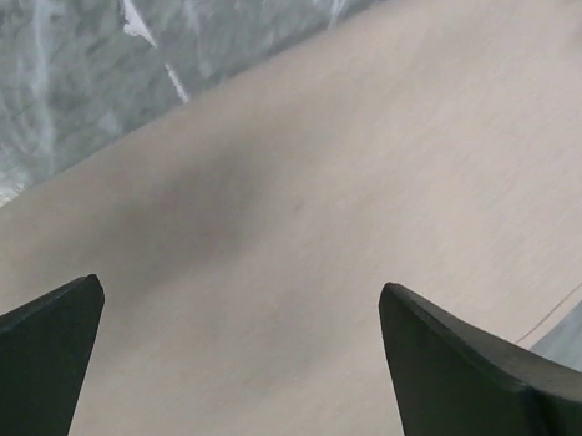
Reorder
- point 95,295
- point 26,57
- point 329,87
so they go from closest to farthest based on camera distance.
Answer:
point 95,295 < point 26,57 < point 329,87

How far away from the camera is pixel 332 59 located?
0.27 metres

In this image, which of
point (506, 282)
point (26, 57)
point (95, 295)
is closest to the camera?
point (95, 295)

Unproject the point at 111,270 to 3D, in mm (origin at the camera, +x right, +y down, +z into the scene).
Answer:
(-84, 25, 221)

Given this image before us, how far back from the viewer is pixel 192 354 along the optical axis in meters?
0.24

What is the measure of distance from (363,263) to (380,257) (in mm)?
12

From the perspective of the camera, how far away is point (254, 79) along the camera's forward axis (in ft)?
0.82

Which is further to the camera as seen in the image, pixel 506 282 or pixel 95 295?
pixel 506 282

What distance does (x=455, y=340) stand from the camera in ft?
0.32

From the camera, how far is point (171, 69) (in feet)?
0.76

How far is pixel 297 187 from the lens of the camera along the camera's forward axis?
0.26 m

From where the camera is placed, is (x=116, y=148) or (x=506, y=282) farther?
(x=506, y=282)

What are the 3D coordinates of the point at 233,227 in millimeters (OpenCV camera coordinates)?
(-29, 5, 247)

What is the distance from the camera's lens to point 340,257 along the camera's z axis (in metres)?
0.27

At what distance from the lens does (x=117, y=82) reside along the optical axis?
22.1cm

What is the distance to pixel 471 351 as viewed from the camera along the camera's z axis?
0.302 feet

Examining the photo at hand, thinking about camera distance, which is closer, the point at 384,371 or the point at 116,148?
the point at 116,148

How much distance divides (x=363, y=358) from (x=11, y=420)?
0.22 meters

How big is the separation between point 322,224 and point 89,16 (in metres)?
0.15

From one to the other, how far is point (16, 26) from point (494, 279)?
302 millimetres

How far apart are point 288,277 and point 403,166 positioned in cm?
9.5

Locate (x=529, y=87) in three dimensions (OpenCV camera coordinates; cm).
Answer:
(15.5, -8.5, 33.1)

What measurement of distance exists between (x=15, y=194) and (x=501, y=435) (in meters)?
0.20
